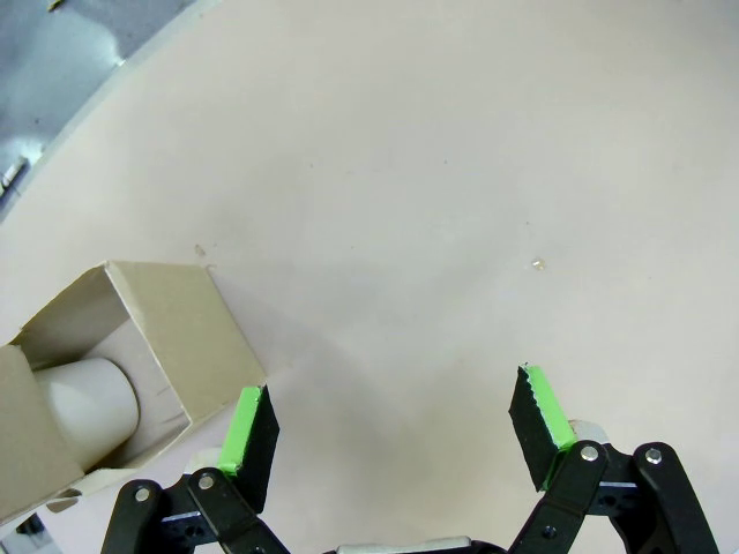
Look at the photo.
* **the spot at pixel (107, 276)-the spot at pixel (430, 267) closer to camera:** spot at pixel (107, 276)
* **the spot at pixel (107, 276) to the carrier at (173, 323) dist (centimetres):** 4.4
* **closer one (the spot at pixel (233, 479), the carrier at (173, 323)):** spot at pixel (233, 479)
